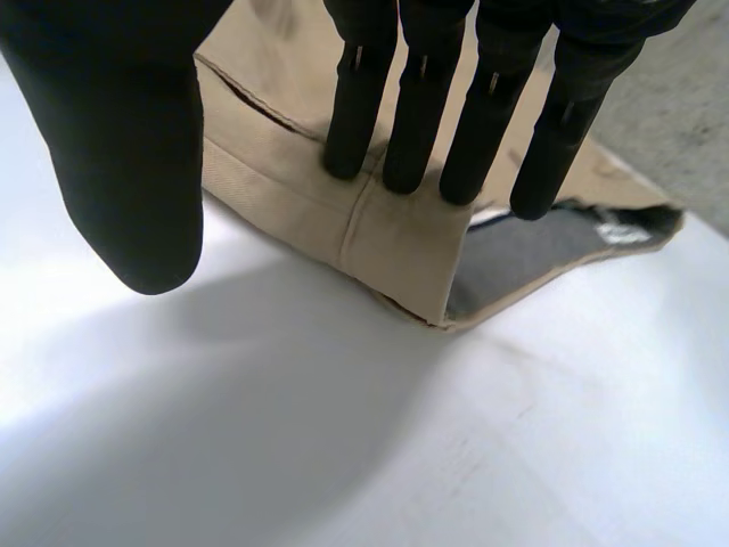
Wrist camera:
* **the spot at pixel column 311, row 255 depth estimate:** 18 centimetres
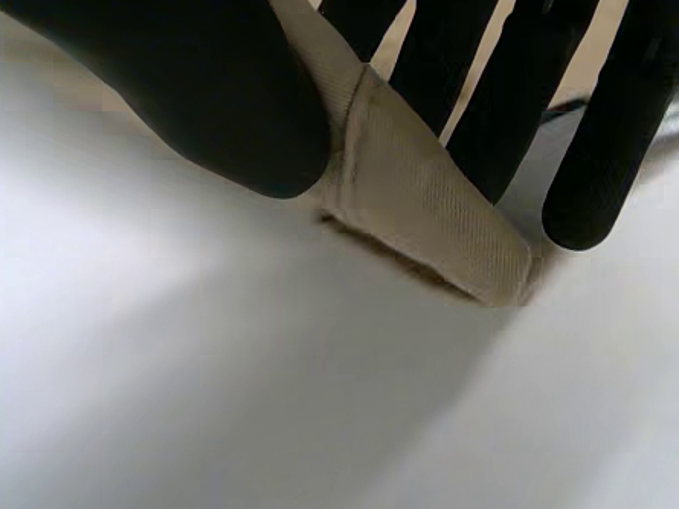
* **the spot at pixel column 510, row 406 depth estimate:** 21 centimetres
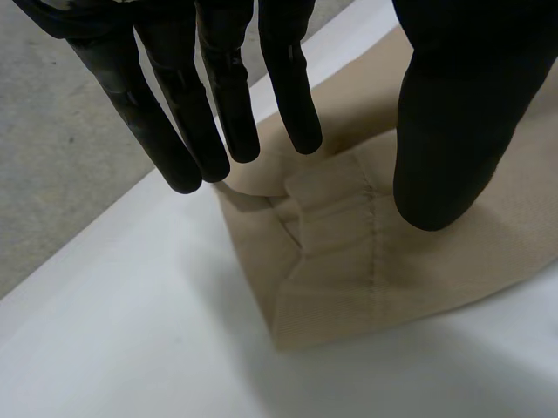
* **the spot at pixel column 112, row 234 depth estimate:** 43 centimetres
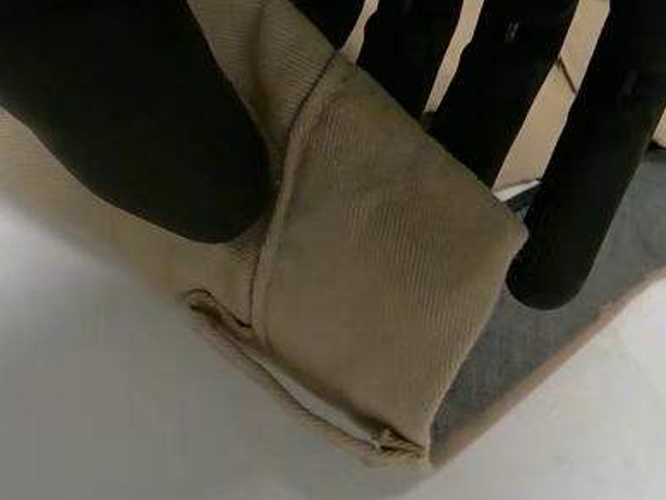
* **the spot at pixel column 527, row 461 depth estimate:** 18 centimetres
